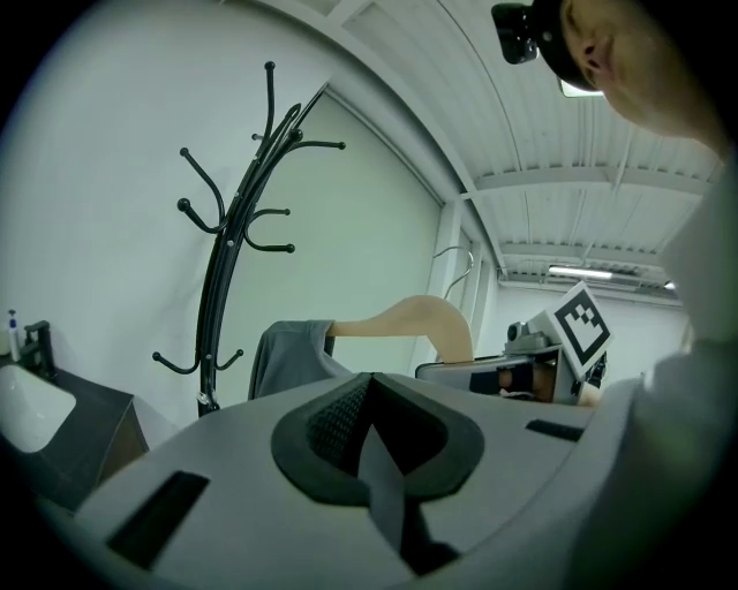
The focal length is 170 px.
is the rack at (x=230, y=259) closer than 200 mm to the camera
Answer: No.
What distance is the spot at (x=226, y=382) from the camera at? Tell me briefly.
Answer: The camera is 659 mm from the spot at (x=226, y=382).
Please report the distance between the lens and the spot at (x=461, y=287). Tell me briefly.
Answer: Estimated at 2323 mm.
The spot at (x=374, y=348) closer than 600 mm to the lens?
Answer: No.
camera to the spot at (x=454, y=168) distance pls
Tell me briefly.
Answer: The depth is 1329 mm.
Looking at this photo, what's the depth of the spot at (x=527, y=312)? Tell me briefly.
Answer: 3356 mm from the camera.
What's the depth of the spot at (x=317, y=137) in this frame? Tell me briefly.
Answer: The spot at (x=317, y=137) sits about 781 mm away.
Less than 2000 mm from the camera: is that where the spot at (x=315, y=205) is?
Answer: Yes.
